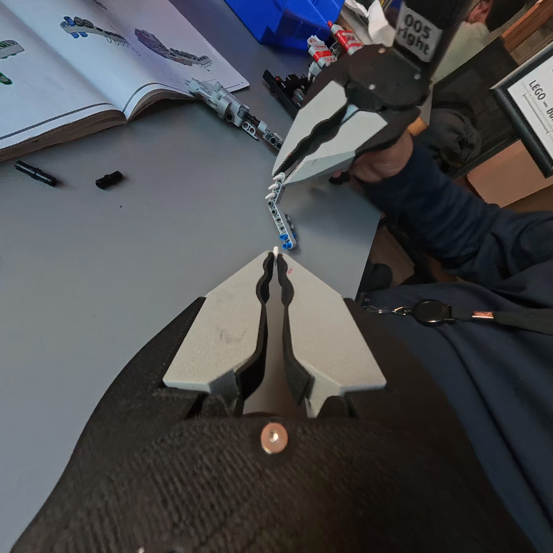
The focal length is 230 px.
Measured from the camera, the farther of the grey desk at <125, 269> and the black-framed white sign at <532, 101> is the black-framed white sign.
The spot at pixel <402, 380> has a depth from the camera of 0.065m.
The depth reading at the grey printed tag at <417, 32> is 0.183m.
